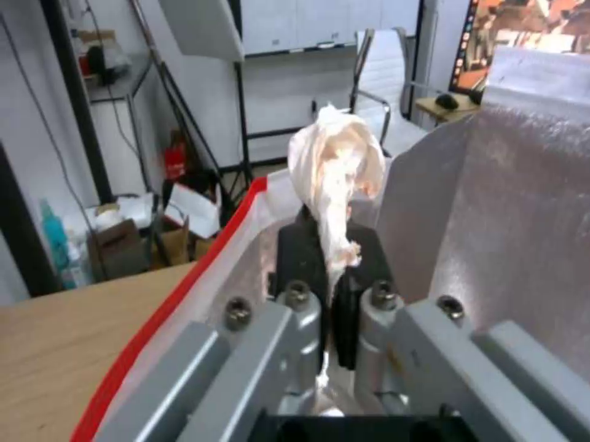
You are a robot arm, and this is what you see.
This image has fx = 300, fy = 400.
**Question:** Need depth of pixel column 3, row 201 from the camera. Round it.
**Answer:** approx. 24 in

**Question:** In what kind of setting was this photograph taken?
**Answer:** The photograph was taken in a cluttered indoor room that resembles a workshop or an office.

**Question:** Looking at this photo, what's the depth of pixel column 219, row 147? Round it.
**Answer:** approx. 111 in

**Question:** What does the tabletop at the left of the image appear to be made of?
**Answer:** It appears to be made of wood or a material with a wood-like finish.

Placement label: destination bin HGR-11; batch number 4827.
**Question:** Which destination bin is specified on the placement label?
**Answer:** Bin HGR-11.

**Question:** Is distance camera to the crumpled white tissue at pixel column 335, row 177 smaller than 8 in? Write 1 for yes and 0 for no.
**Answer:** 1

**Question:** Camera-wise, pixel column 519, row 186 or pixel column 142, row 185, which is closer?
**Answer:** pixel column 519, row 186

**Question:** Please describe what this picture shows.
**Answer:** The picture shows a gripper holding a crumpled, whitish piece of material above a silvery-lined container with red edging, with a chair and various items in the background.

